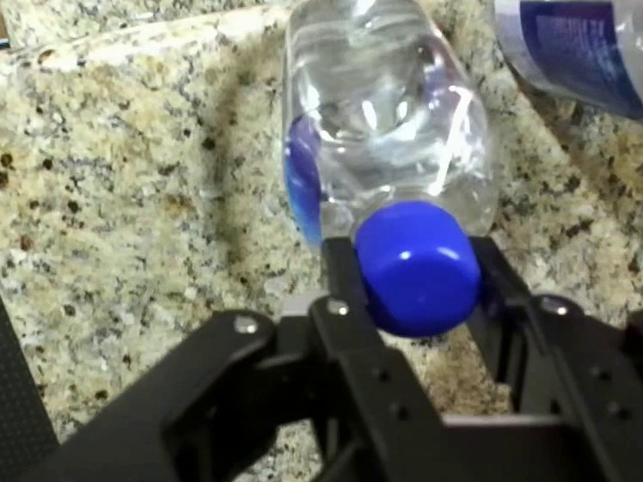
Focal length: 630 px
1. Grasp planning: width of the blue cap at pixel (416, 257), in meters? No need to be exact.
0.03 meters.
